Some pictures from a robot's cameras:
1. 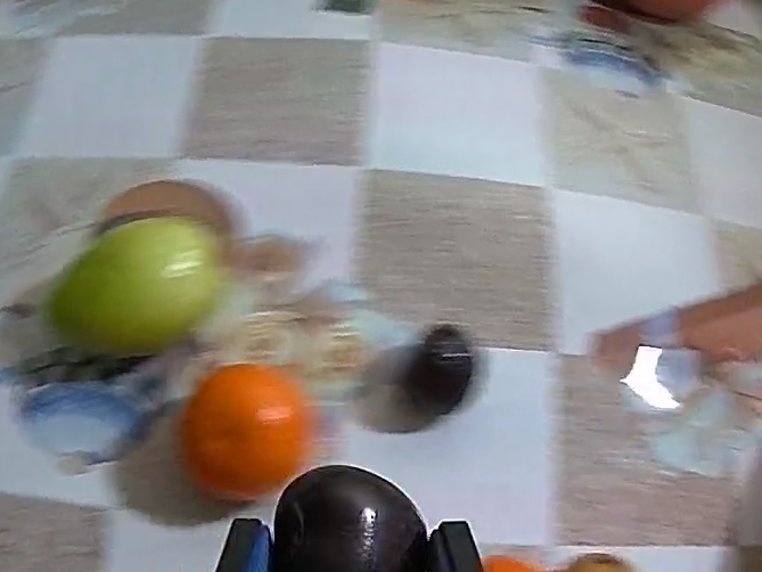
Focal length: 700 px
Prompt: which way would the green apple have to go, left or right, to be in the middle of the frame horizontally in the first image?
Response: right

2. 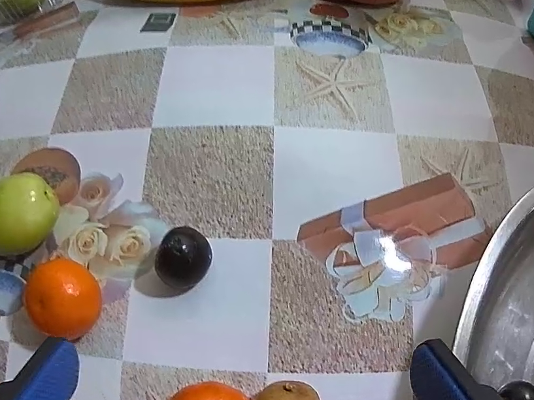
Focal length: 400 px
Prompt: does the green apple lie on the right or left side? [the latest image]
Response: left

